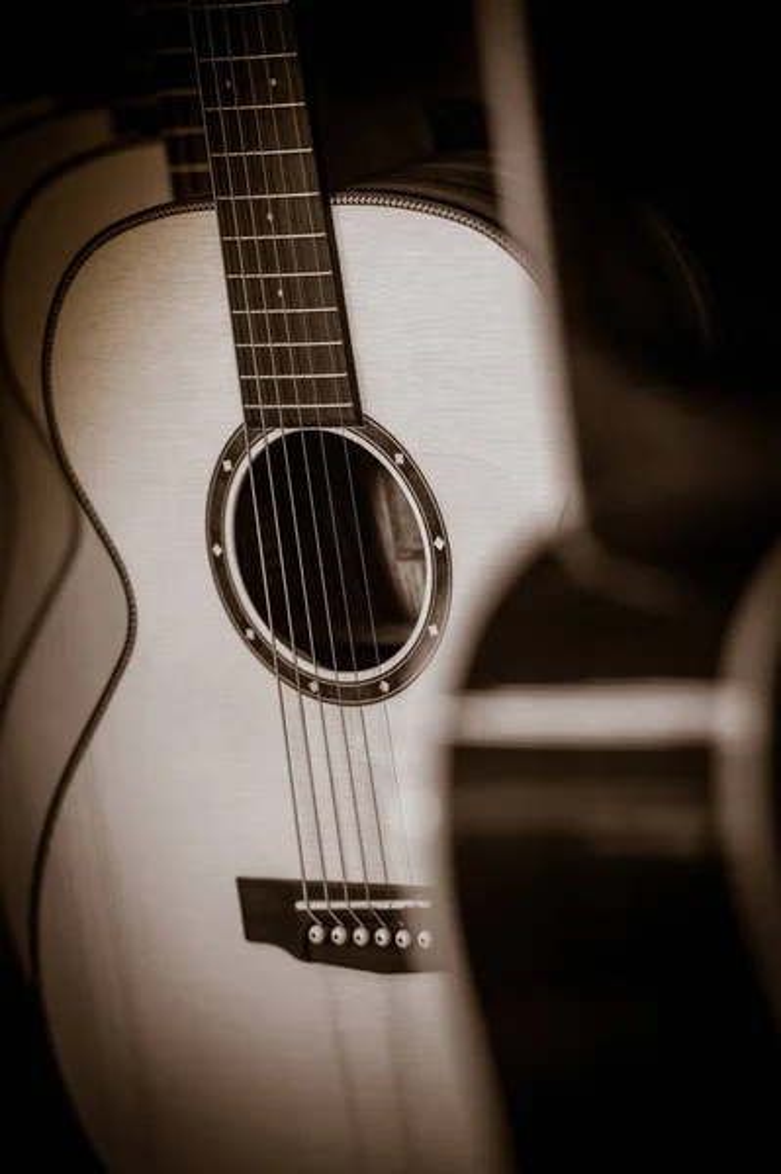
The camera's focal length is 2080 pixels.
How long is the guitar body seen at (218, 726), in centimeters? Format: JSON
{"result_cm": 44.8}
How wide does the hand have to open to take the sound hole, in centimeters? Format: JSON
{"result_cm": 11.2}
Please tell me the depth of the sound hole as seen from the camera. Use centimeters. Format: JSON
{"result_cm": 93.6}
